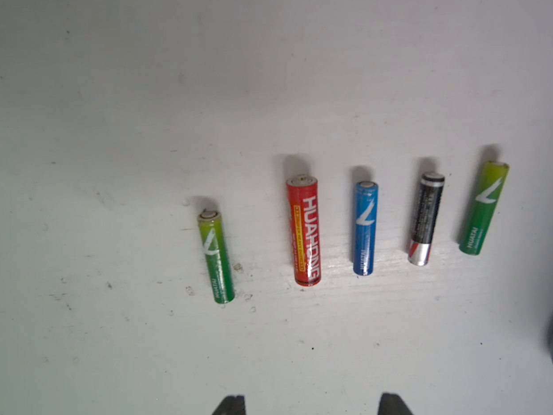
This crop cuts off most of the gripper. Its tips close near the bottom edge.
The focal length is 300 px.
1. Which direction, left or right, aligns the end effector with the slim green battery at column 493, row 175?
right
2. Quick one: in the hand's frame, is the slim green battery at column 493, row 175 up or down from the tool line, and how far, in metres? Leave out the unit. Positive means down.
-0.052
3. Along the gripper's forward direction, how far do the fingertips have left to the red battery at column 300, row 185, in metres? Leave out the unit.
0.058
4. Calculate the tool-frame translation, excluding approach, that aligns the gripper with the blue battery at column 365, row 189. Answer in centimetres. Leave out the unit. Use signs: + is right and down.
[2.1, -4.8]
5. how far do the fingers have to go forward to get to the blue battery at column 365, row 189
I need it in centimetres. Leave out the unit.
6.4
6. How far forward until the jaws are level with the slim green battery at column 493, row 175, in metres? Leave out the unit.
0.070
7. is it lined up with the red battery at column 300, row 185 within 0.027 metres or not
no
